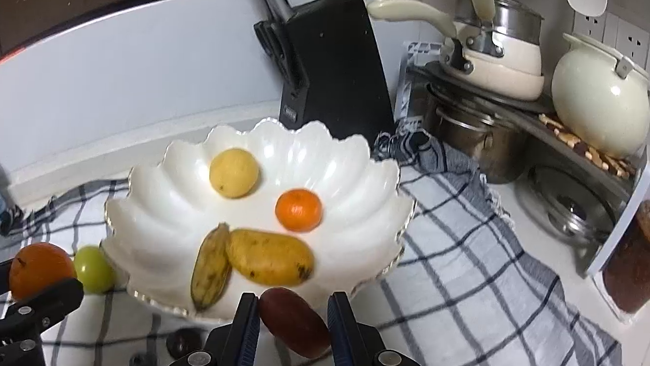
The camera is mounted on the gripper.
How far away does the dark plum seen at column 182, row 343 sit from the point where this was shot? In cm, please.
20.6cm.

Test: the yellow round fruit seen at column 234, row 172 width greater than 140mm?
No.

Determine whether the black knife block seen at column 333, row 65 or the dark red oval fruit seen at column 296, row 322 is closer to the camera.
The dark red oval fruit.

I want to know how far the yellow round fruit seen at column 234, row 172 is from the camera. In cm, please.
32.5cm.

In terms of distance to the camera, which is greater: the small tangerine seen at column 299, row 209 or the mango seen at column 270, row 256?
The small tangerine.

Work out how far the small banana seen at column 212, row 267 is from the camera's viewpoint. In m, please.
0.246m.

